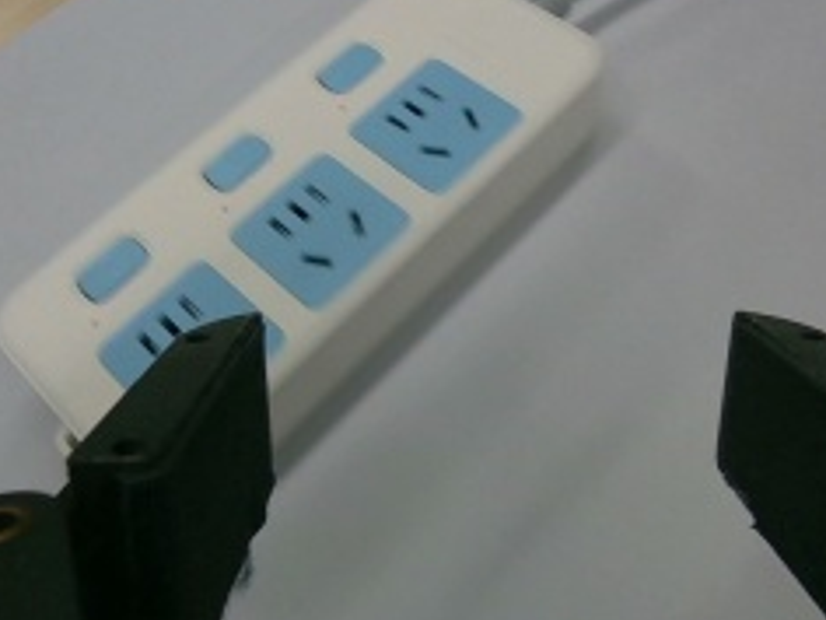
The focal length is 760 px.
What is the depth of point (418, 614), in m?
0.176
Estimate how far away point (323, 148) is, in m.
0.201
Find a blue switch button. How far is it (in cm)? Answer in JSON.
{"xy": [239, 162], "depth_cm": 20.1}
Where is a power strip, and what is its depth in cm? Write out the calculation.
Location: (309, 215)
Endpoints: (75, 432), (551, 19)
Apparent size = √((551 − 75)² + (432 − 19)²) = 630 px
Actual size ≈ 16.3 cm
Depth = focal length × actual size / apparent size = 760 × 16.3 / 630 = 19.7 cm
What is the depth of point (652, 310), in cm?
20.7
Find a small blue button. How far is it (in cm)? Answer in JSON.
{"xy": [120, 260], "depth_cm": 19.0}
